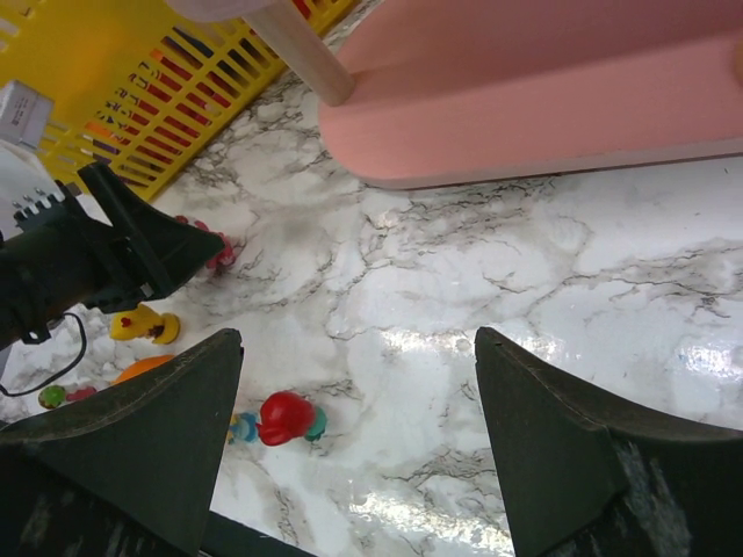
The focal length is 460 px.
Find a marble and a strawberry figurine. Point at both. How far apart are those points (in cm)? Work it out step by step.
Marble: at (610, 272), depth ≈ 26.2 cm
Strawberry figurine: at (290, 418), depth ≈ 29.3 cm
Gap across the image ≈ 21.2 cm
Depth gap = 29.3 - 26.2 = 3.1 cm
Straight-line distance = sqrt(gap across the image^2 + depth gap^2) = sqrt(21.2^2 + 3.1^2) = 21.4 cm
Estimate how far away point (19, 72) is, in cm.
35.0
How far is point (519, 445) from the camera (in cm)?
10.5
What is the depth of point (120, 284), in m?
0.31
